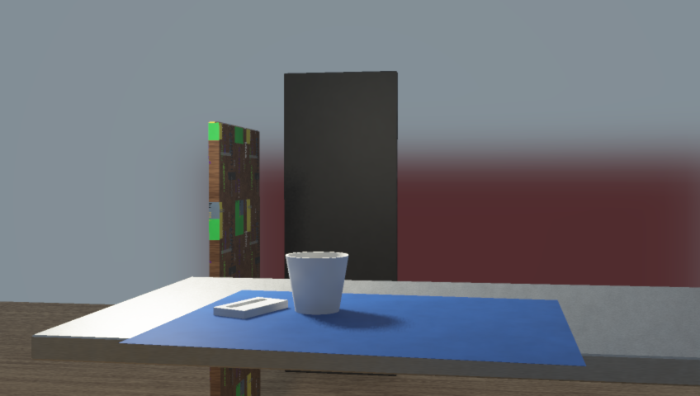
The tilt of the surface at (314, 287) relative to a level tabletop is 80°.
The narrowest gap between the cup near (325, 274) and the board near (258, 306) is 0.016 meters.
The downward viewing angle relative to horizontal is 2°.
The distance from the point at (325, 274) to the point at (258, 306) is 0.101 meters.
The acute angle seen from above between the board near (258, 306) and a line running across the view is 59°.
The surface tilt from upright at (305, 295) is 10°.
